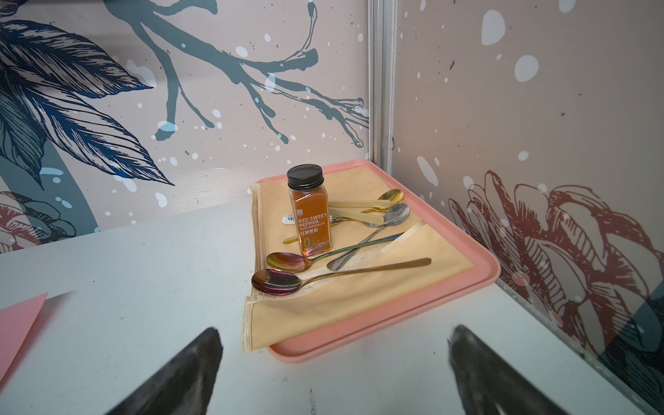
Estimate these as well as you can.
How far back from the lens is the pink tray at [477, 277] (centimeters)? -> 25.6 cm
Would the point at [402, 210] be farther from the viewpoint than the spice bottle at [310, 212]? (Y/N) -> Y
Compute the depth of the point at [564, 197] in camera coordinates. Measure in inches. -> 9.1 in
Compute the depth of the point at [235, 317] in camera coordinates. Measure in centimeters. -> 25.1 cm
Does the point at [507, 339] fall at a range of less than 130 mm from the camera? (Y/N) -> N
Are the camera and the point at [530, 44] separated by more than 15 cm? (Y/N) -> Y
